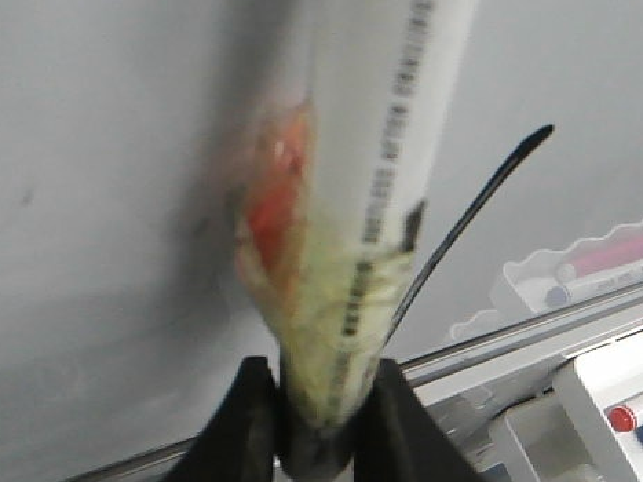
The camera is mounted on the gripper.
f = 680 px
### What's the camera's distance to the spot at pixel (x=499, y=28) in m? Round it.
0.10

### Report the depth value at the spot at pixel (x=406, y=230). Measure in m. Round it.
0.08

### i need the depth for the spot at pixel (x=329, y=339)
Measure in m. Round it.
0.10

### How far is the spot at pixel (x=384, y=181) from me, looking through this camera in m? Round it.
0.08

### Work out how far the spot at pixel (x=30, y=167) is from the camera's viewpoint. Measure in m. Round it.
0.08

